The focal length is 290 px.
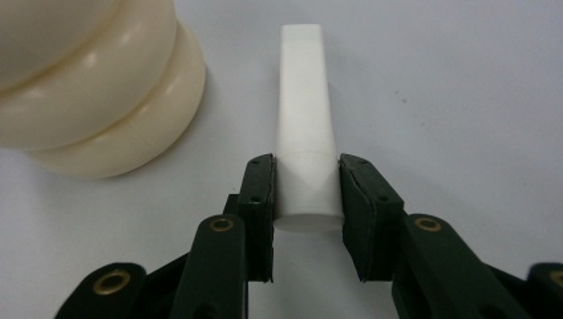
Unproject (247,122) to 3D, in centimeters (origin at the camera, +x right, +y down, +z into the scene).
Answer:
(-1.7, -1.9, 14.9)

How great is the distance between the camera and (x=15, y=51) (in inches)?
3.08

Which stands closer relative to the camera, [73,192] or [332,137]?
[332,137]

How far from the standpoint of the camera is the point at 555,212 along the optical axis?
109 mm

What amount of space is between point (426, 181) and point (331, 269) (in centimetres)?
5.5

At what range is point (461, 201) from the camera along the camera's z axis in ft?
0.382

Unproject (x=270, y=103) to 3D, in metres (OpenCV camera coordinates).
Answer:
(-0.006, -0.029, 0.152)

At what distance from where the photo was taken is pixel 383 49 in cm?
15.4

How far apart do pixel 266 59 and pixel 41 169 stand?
0.460 ft

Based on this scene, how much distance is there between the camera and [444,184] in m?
0.121

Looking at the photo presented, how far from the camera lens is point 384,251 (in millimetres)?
72

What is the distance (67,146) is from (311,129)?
9.8 cm

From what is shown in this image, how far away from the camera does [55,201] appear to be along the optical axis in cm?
15.0

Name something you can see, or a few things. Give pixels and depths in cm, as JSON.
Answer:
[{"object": "holder", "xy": [93, 85], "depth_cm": 9.7}, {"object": "white tube", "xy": [306, 120], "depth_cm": 9.5}]

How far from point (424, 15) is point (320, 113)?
11.2 centimetres

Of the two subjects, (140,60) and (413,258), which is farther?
(140,60)

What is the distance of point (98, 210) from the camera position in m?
0.143

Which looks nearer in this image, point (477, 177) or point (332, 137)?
point (332, 137)
